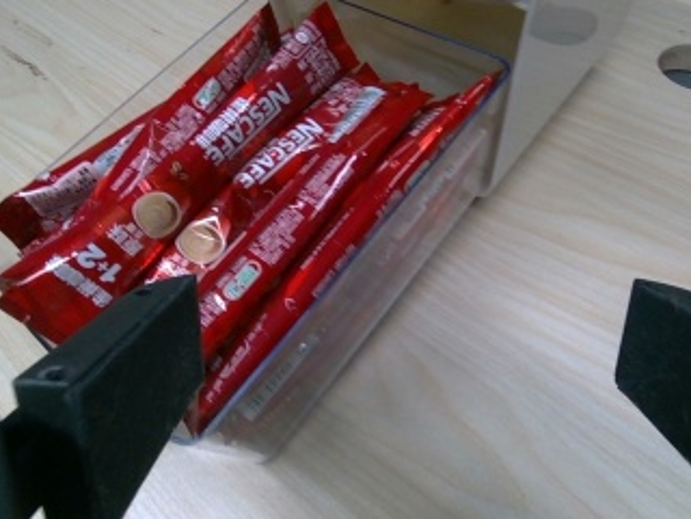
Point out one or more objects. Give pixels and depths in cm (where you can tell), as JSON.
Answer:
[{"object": "clear tray", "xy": [359, 325]}, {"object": "red sachets", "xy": [232, 206], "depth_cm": 16.4}]

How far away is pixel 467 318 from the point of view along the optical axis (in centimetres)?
19.9

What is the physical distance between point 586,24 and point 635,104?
0.281ft

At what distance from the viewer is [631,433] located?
0.167 meters

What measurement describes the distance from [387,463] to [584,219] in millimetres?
146

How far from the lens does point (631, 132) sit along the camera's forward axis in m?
0.251

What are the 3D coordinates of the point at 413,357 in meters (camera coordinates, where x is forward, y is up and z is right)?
(0.191, -0.040, 0.028)

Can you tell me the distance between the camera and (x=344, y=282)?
145mm

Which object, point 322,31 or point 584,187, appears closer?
point 322,31

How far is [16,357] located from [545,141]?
27.9 cm

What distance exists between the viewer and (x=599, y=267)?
207 millimetres

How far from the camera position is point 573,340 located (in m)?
0.189

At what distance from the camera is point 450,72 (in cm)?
18.0

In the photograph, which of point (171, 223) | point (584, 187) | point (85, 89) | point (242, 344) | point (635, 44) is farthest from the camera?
point (85, 89)

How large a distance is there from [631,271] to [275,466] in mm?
171

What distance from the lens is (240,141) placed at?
0.541ft

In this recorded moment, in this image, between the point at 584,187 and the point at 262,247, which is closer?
the point at 262,247

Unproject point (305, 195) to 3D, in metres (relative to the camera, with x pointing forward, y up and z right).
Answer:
(0.154, 0.021, -0.013)
